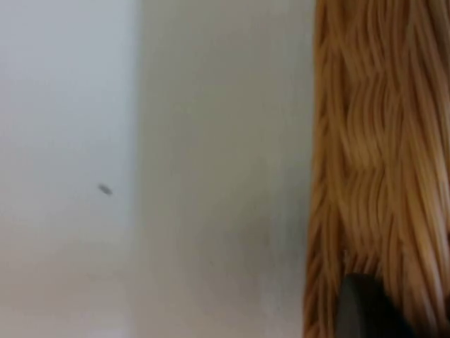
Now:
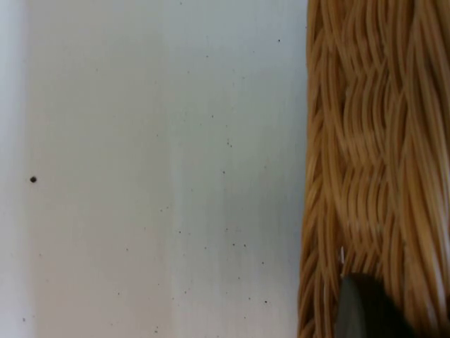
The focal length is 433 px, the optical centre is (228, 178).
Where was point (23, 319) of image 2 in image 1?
out of view
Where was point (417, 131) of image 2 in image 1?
moved
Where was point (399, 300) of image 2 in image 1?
on the gripper
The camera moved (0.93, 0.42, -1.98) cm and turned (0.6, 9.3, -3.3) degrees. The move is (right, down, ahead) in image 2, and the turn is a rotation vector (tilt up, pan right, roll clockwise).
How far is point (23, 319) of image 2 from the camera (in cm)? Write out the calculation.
Match in image 1: out of view, so can't triangulate
Estimated depth ≈ 16.8 cm
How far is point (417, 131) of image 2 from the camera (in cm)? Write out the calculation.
Match in image 1: it moved, so can't triangulate
Estimated depth ≈ 10.4 cm
